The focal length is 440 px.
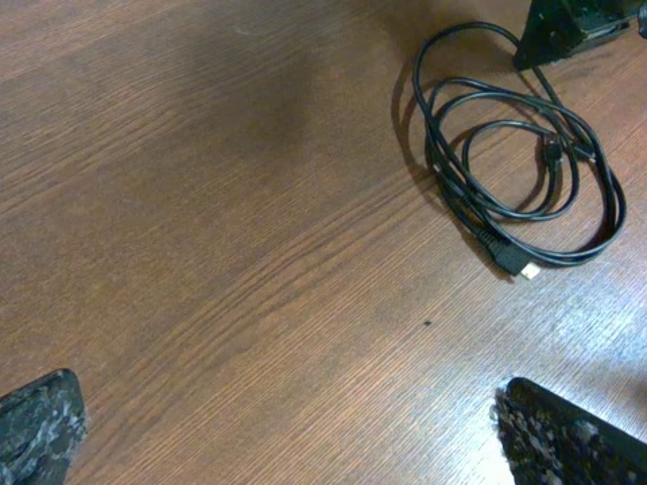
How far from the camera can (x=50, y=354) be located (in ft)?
0.866

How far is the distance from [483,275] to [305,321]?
0.490ft

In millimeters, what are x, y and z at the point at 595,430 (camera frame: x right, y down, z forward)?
(44, 30, 72)

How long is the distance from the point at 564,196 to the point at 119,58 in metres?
0.403

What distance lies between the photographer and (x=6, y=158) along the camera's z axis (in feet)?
0.990

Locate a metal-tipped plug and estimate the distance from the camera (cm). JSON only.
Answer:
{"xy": [527, 271], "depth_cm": 36.4}

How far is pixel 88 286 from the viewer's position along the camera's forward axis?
0.930 ft

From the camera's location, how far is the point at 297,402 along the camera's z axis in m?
0.288

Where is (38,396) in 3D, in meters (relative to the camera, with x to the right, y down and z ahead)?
(-0.052, 0.028, 0.076)

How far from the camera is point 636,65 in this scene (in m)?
0.493

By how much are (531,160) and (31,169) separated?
41.5cm

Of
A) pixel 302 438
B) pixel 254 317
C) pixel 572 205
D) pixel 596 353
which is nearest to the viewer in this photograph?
pixel 302 438

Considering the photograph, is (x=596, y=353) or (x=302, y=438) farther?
(x=596, y=353)

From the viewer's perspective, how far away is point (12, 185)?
29.6cm

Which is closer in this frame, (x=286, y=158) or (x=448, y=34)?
(x=286, y=158)

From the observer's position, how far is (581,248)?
385mm

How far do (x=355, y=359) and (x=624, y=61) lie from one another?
45.4cm

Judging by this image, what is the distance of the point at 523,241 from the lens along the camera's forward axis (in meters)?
0.374

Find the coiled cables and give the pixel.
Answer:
(433, 135)
